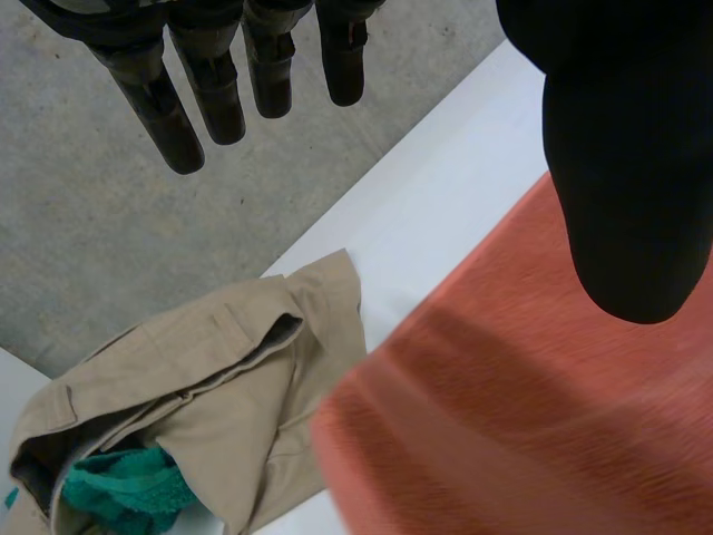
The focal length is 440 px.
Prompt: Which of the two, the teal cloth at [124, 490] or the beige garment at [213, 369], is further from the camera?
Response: I'd go with the beige garment.

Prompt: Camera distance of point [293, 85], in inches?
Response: Around 24.8 inches.

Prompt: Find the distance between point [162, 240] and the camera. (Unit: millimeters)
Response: About 614 millimeters.

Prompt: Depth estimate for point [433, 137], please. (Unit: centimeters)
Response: 59.0 centimeters from the camera.

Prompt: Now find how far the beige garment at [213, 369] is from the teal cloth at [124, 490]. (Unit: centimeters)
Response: Estimated: 8.9 centimeters.

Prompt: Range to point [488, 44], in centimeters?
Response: Somewhere near 72.1 centimeters.

